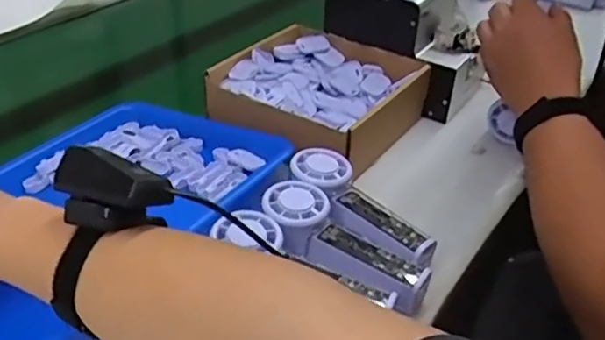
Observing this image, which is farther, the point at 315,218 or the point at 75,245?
the point at 315,218

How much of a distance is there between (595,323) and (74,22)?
35.05 inches

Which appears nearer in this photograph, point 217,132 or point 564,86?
point 564,86

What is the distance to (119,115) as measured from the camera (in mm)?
716

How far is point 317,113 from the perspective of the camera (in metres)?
0.674

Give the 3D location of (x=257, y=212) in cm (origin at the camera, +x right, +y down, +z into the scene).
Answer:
(-3.7, 3.5, 49.9)

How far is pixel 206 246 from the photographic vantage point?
323 mm

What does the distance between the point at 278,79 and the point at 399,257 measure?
29.8 cm

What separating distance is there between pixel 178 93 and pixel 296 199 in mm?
851

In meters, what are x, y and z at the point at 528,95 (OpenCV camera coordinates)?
(0.227, -0.075, 0.607)

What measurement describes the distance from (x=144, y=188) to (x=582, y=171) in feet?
1.125

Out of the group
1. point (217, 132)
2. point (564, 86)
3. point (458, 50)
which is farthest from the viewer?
point (458, 50)

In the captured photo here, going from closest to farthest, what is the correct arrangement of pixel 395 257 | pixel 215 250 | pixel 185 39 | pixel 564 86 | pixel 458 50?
pixel 215 250
pixel 395 257
pixel 564 86
pixel 458 50
pixel 185 39

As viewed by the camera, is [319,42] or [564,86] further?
[319,42]

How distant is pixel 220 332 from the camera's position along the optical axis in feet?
0.940

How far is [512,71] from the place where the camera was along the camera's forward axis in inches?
24.45

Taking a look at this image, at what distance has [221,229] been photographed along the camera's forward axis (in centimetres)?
48.7

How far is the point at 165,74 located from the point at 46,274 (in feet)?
3.128

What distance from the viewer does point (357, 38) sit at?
0.767 m

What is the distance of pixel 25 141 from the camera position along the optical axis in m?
0.850

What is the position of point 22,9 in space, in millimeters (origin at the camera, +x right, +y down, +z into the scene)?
(-520, -298, 1120)

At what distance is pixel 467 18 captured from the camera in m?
0.887

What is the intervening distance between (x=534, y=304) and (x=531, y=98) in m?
0.237
